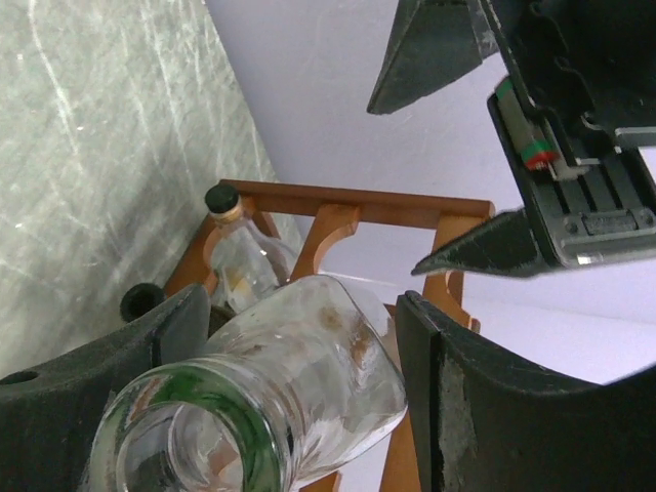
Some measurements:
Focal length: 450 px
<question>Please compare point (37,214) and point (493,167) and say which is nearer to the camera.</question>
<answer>Point (37,214).</answer>
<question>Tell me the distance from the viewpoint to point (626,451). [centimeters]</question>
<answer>About 4.2cm.</answer>
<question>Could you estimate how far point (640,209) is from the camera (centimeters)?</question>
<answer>About 13.8cm.</answer>
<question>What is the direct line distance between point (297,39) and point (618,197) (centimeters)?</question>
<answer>About 37.5cm.</answer>
